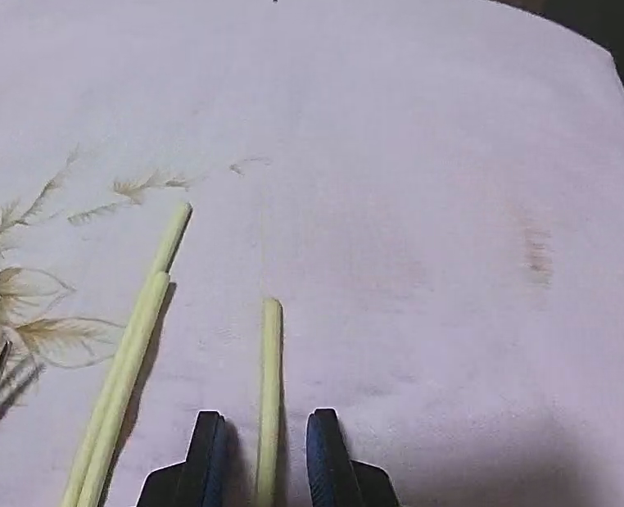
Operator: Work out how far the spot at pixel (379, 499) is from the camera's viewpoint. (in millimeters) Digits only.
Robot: 86
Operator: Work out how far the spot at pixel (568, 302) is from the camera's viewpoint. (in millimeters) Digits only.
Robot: 137
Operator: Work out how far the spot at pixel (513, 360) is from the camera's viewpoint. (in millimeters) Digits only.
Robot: 126
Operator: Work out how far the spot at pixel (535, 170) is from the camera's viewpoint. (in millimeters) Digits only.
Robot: 173
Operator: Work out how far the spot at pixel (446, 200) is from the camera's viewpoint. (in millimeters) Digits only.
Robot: 163
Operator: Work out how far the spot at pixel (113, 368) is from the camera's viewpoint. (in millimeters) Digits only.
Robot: 126
